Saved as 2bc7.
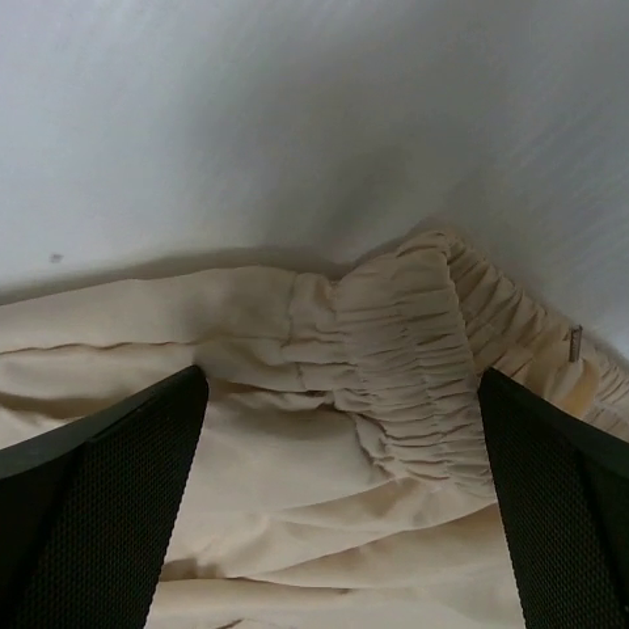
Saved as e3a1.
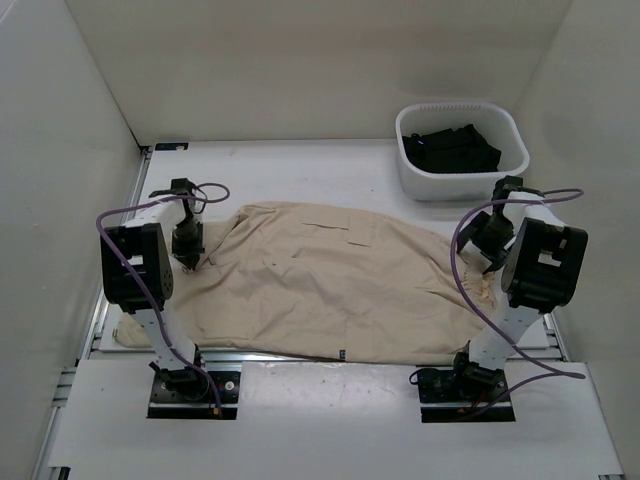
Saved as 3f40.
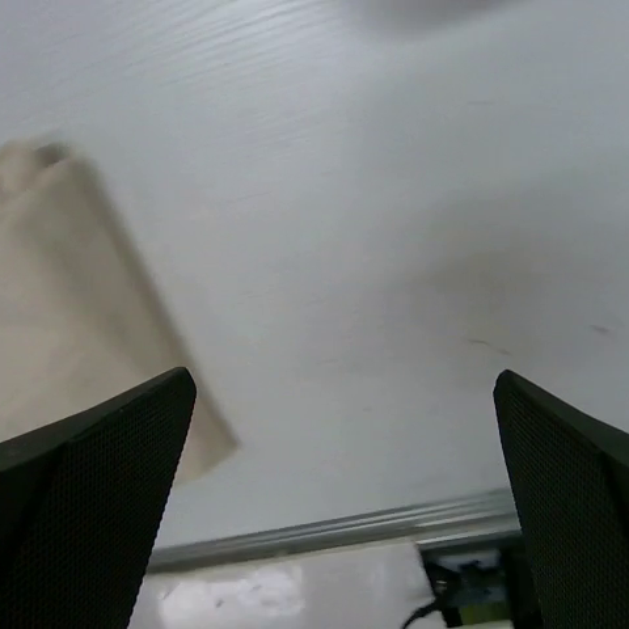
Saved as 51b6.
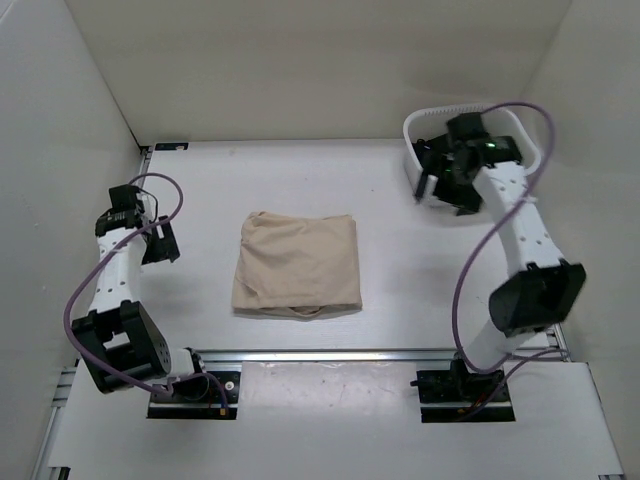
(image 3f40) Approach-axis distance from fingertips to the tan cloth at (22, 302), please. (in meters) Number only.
0.136
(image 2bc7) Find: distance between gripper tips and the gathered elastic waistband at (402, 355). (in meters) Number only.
0.020
